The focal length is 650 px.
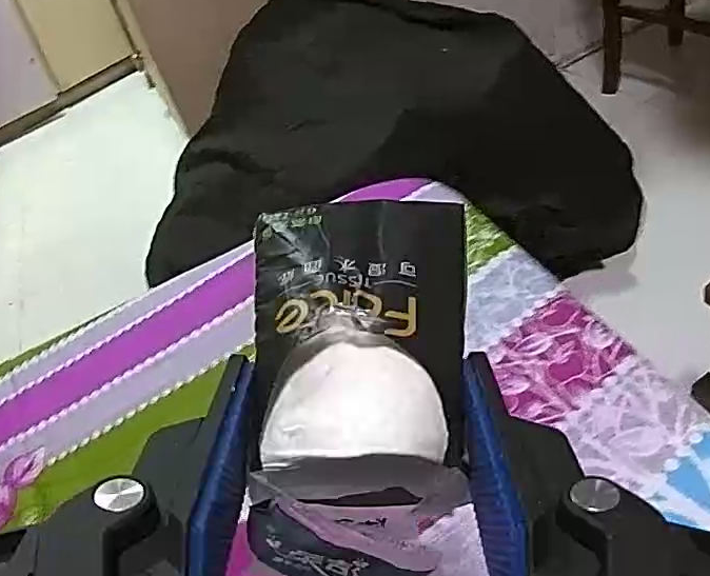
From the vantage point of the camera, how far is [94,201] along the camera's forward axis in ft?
6.33

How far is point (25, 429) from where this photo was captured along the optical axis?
39.3cm

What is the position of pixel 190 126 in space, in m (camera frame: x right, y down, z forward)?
(-0.432, -0.413, 1.609)

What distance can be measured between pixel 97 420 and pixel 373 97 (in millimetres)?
855

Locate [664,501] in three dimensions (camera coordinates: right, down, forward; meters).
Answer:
(0.130, 0.095, 0.243)

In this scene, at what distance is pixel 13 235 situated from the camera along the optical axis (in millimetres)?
1936

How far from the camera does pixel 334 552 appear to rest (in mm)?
108

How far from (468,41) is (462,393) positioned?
1.24 m

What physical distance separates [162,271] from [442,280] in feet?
4.09

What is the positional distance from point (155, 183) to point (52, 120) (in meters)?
1.27

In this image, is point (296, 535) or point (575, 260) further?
point (575, 260)

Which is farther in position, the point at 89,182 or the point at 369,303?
the point at 89,182

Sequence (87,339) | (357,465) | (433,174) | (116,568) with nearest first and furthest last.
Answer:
(116,568), (357,465), (87,339), (433,174)

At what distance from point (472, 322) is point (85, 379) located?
0.853 feet

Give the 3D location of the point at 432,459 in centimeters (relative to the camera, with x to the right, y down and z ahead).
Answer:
(1.2, 2.7, 9.9)

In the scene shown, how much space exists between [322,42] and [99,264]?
33.43 inches

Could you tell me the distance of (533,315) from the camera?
13.60 inches

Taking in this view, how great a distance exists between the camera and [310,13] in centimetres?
133.7

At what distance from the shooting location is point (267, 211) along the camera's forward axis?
1150 millimetres

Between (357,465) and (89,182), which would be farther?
(89,182)

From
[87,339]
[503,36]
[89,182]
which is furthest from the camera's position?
[89,182]

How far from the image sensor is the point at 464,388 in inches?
4.42

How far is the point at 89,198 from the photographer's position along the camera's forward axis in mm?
1959
